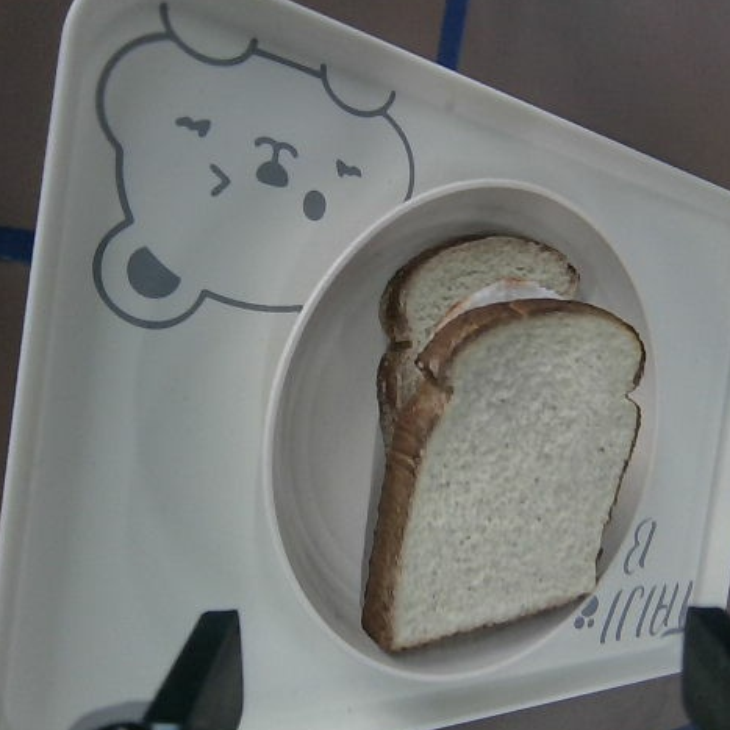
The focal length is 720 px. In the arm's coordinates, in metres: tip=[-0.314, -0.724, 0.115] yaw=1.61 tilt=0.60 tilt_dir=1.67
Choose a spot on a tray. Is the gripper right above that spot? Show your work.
Tray: at (233, 132)
Spot straight below the gripper: (248, 512)
Gap right in the image ~ -0.003 m
Gap up in the image ~ 0.131 m
Image right, in the arm's axes = (cos(yaw), sin(yaw)) = (cos(1.61), sin(1.61)) = (-0.039, 0.999)
Image up, in the arm's axes = (-sin(yaw), cos(yaw)) = (-0.999, -0.039)
Move = gap right * image right + gap up * image up = -0.003 * (-0.039, 0.999) + 0.131 * (-0.999, -0.039) = (-0.131, -0.008) m
New position = tip + move = (-0.314, -0.724) + (-0.131, -0.008) = (-0.445, -0.732) m
Length of the move = sqrt((-0.131)**2 + (-0.008)**2) = 0.131 m
Lined up (within 0.02 m)? 0.131 >= 0.02, so no
